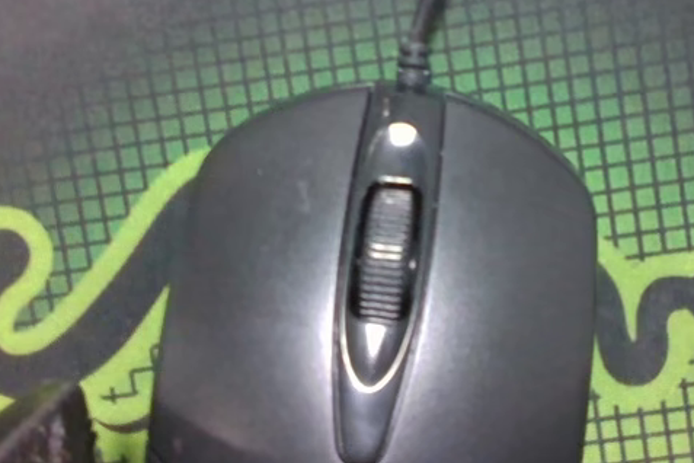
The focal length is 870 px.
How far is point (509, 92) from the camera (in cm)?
13.5
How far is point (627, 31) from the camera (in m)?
0.14
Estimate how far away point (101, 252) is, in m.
0.14
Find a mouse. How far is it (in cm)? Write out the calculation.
Position in the image: (374, 361)
Edge pixels: (190, 203), (595, 220)
Span in the image = √((595 − 190)² + (220 − 203)²) = 405 px
Physical span ≈ 5.6 cm
Depth = focal length × physical span / span in the image = 870 × 5.6 / 405 = 12.0 cm
